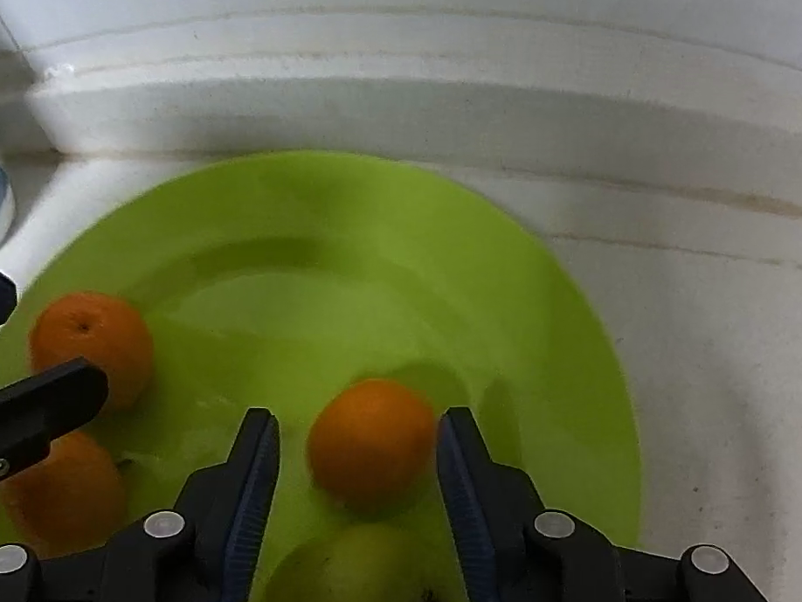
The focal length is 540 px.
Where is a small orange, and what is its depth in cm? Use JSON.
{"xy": [371, 443], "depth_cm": 12.2}
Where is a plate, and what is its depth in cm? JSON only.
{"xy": [279, 278], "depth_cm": 18.8}
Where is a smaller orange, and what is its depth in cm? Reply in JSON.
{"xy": [65, 502], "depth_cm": 12.2}
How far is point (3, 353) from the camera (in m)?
0.170
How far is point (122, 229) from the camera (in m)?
0.194
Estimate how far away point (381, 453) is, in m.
0.123
